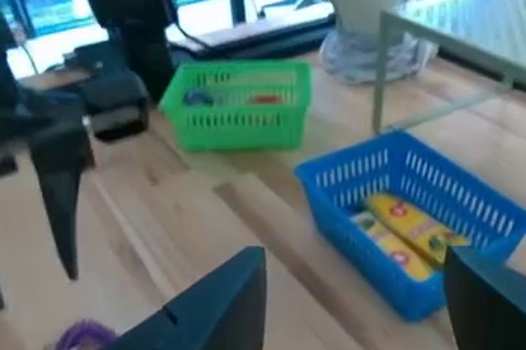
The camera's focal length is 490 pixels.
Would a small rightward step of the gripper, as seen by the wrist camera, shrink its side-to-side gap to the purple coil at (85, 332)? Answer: no
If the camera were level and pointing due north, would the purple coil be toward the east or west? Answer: west
